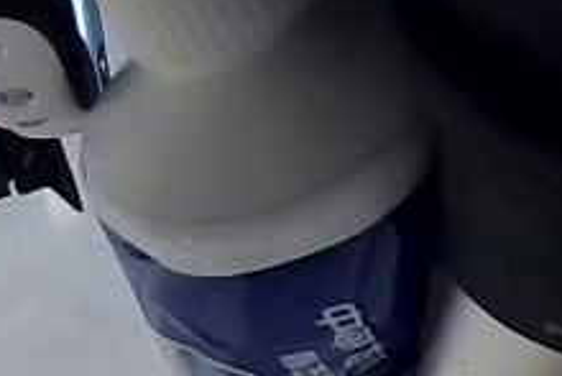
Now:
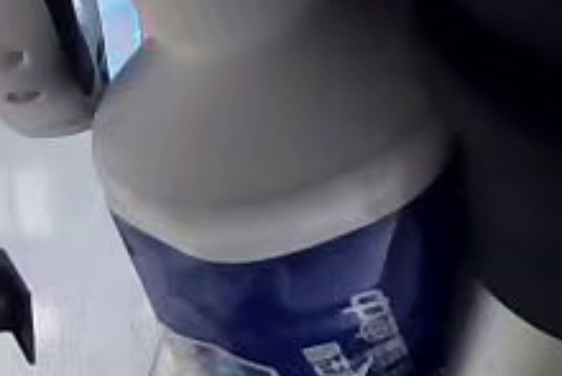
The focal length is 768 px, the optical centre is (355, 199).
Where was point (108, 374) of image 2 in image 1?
hidden
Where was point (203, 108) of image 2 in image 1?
moved
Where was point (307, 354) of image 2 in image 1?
on the gripper
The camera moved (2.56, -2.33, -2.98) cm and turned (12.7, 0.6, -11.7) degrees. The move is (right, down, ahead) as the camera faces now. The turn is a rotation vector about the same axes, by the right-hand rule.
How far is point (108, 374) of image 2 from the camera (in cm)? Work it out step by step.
In image 1: hidden, so can't triangulate
Depth by eye: about 53.9 cm
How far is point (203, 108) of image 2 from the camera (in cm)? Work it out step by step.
In image 1: it moved, so can't triangulate
Depth by eye: about 7.9 cm
